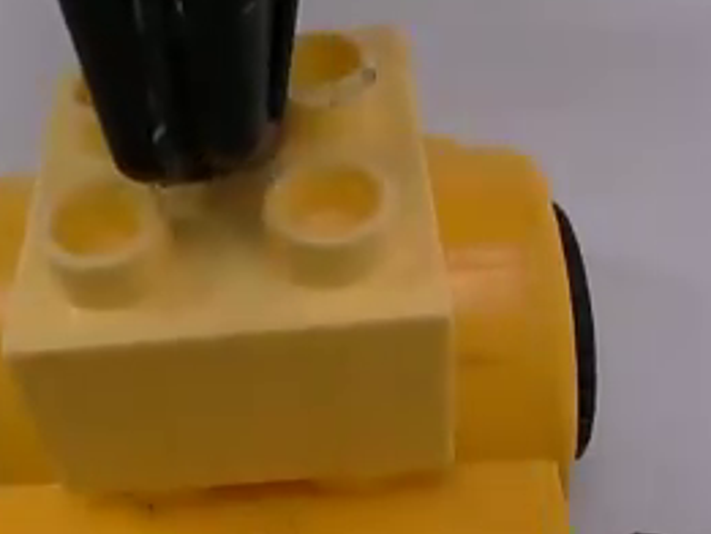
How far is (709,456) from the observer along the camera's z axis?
118mm

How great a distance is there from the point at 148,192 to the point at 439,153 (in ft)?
0.116

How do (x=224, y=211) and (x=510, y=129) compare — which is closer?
(x=224, y=211)

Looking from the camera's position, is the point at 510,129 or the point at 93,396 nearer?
the point at 93,396

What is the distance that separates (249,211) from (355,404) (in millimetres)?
17

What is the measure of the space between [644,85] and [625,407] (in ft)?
0.181

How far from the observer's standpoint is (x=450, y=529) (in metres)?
0.094

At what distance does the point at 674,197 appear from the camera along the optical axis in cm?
14.2

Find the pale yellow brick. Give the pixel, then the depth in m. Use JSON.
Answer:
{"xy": [238, 390], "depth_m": 0.082}

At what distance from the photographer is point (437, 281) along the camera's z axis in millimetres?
79

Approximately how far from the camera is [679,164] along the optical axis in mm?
146

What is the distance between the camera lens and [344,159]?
84mm

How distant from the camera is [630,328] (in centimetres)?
12.8

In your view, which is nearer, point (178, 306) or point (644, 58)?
point (178, 306)

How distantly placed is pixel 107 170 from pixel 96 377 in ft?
0.054

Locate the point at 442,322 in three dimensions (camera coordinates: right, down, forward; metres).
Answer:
(0.006, 0.004, 0.079)

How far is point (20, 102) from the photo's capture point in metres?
0.156

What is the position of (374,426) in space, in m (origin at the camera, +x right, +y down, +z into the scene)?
(0.001, 0.013, 0.086)
